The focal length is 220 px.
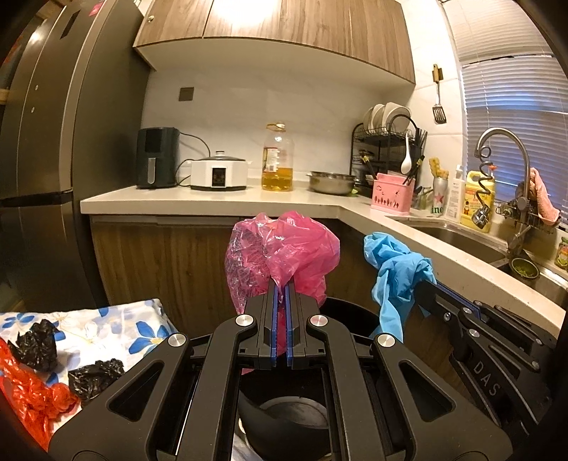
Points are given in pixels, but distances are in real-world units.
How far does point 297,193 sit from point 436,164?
0.68m

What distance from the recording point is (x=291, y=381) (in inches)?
13.69

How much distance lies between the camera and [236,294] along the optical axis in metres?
0.13

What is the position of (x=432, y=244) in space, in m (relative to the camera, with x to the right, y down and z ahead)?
(0.302, 0.037, 0.357)

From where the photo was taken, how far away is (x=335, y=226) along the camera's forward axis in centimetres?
76.5

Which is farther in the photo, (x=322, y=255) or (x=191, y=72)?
(x=191, y=72)

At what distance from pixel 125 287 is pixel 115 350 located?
22.89 inches

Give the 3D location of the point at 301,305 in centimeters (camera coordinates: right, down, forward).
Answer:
(0.9, 3.7, 9.4)

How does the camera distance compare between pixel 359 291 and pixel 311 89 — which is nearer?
pixel 359 291

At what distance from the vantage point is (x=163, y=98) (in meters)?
0.97

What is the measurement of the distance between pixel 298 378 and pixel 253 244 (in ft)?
1.20

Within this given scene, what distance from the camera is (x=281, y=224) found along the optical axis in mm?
126

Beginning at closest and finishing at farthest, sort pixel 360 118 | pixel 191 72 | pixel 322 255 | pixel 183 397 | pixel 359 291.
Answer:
pixel 183 397 → pixel 322 255 → pixel 359 291 → pixel 191 72 → pixel 360 118

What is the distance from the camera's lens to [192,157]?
1100 mm

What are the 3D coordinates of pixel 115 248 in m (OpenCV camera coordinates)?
(-0.621, 0.086, 0.633)

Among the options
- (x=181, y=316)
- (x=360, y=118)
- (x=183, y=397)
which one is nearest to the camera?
(x=183, y=397)

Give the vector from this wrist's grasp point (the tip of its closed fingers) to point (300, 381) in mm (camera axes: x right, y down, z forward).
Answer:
(38, 276, 220)

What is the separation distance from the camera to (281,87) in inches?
43.31

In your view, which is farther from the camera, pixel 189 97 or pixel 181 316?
pixel 189 97

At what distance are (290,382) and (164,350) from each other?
39.8 cm

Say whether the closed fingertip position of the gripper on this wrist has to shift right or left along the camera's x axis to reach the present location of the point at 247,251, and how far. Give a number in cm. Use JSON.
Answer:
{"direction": "left", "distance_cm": 2.0}

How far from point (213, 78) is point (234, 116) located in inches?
11.38

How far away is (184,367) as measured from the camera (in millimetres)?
58

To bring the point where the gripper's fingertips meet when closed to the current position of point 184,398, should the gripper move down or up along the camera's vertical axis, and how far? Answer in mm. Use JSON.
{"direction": "down", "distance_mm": 25}

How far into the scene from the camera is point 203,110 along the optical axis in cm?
105.2

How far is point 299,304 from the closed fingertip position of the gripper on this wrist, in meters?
0.04

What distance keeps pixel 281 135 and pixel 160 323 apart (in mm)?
929
